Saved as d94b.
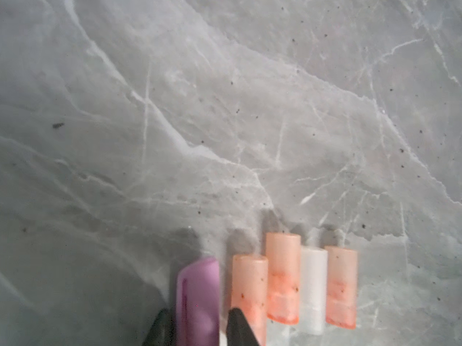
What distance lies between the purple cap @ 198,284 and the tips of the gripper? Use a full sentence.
From the end effector fingertips to the purple cap @ 198,284 it is 1.5 centimetres.
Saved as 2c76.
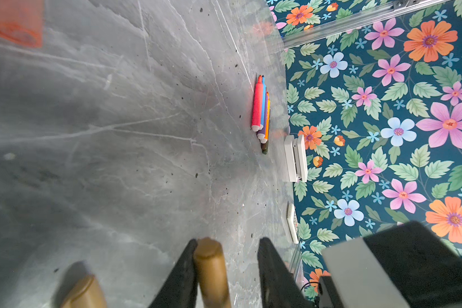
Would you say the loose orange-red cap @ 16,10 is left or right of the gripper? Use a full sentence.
Relative to my fingers, the loose orange-red cap @ 16,10 is on my left.
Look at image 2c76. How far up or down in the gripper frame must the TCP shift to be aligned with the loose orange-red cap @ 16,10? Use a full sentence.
In the gripper's own frame, the loose orange-red cap @ 16,10's up/down displacement from the approach line is 9.9 centimetres up.
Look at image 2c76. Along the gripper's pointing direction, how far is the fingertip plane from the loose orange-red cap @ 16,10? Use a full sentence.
For the fingertips to be even with the loose orange-red cap @ 16,10, the arm must advance 3.2 centimetres.
